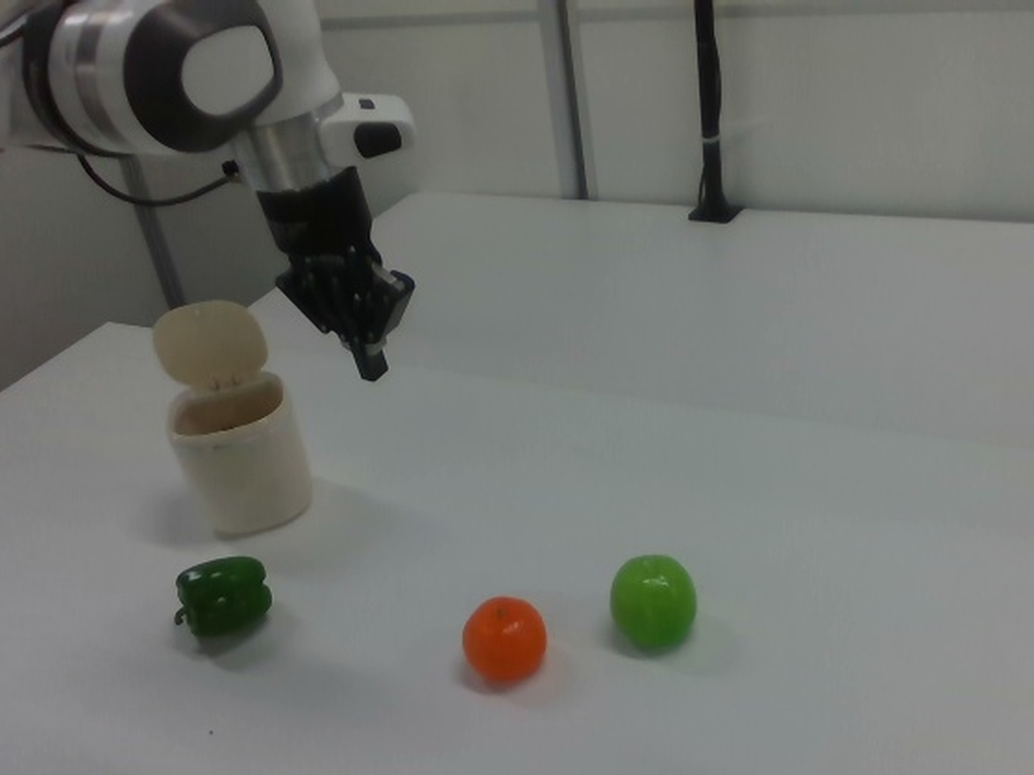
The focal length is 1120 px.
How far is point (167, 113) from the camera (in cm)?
67.5
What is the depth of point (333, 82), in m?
0.79
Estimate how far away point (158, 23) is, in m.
0.66
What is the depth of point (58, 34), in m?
0.69
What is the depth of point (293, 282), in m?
0.90
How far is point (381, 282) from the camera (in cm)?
85.0
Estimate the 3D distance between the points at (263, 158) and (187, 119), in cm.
9.9
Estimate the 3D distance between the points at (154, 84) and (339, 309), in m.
0.26
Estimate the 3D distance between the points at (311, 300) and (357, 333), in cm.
5.1
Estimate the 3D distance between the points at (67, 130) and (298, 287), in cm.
22.1
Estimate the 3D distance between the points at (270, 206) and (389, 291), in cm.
10.4
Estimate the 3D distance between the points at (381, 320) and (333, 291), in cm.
4.3
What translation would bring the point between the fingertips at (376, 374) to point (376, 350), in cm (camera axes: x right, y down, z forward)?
0.4, -1.8, -2.4
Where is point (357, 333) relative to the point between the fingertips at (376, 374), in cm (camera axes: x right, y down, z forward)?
-0.8, -3.0, -4.0
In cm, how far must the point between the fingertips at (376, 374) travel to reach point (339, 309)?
6.8
